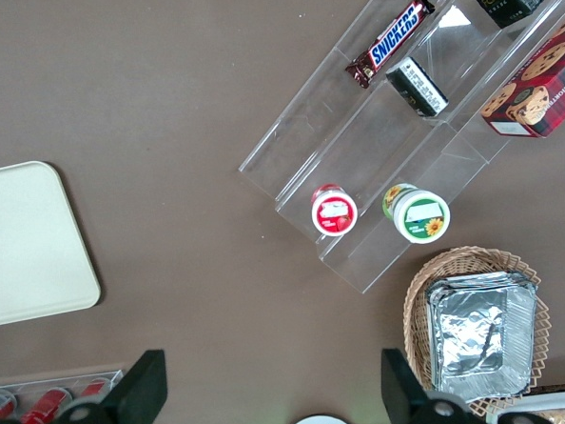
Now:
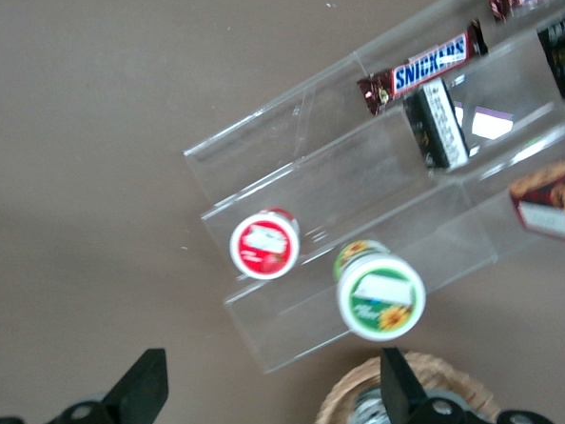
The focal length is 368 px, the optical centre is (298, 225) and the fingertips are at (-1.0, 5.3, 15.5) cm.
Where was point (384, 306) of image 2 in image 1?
[426, 222]
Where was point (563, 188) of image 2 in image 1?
[512, 108]
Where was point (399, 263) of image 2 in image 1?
[426, 193]
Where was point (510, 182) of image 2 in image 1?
[481, 106]
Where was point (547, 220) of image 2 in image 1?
[510, 129]
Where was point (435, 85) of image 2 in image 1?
[406, 62]
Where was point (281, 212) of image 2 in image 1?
[331, 186]
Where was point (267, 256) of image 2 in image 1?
[339, 219]
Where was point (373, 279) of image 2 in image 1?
[414, 208]
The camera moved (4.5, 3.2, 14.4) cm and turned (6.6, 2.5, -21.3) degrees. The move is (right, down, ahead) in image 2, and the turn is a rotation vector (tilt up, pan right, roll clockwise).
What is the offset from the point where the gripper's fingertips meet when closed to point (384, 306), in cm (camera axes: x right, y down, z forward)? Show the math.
In image 1: (426, 222)
Lens distortion: small
With the camera's turn undone = (426, 222) rotated by (-6.6, -2.5, 21.3) degrees = (395, 307)
Shift in x = 395 − 384 = 11 px
Pixels from centre = 395 − 298 = 97 px
Depth = (focal length × move right − pixels from centre × move ahead) ÷ shift = (368 × 4.5 − 97 × 14.4) ÷ 11 = (1656 − 1396.8) ÷ 11 = 259.2 ÷ 11 = 23.6 cm
Right of the camera = (x − centre x) × depth ÷ focal length = (384 − 298) × 23.6 ÷ 368 = 5.5 cm
Down from the camera = (y − centre y) × depth ÷ focal length = (306 − 225) × 23.6 ÷ 368 = 5.2 cm
From the fingertips = (right, down, depth) − fingertips = (5.5, 5.2, 23.6) − (-1.0, 5.3, 15.5) = (6.5, -0.1, 8.1) cm
Would closing now pinch that exact spot? no
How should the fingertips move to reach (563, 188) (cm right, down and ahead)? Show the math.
In image 1: (512, 108)
Lens distortion: small
With the camera's turn undone = (512, 108) rotated by (-6.6, -2.5, 21.3) degrees = (507, 233)
Shift in x = 507 − 563 = -56 px
Pixels from centre = 507 − 298 = 209 px
Depth = (focal length × move right − pixels from centre × move ahead) ÷ shift = (368 × 4.5 − 209 × 14.4) ÷ (-56) = (1656 − 3009.6) ÷ (-56) = -1353.6 ÷ (-56) = 24.2 cm
Right of the camera ≈ 17.7 cm
Down from the camera ≈ -2.5 cm
From the fingertips = (right, down, depth) − fingertips = (17.7, -2.5, 24.2) − (-1.0, 5.3, 15.5) = (18.7, -7.8, 8.7) cm
Would closing now pinch that exact spot? no
